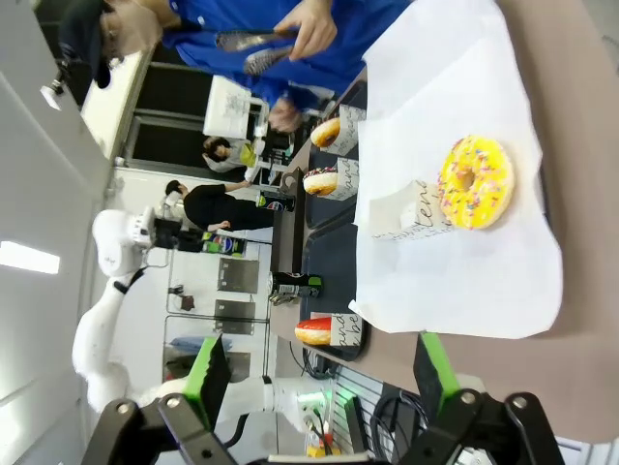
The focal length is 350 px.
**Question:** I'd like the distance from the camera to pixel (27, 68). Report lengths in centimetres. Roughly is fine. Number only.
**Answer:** 128

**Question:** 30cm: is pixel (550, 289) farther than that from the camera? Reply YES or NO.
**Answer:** NO.

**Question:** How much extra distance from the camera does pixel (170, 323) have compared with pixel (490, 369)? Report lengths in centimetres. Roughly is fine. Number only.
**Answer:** 295

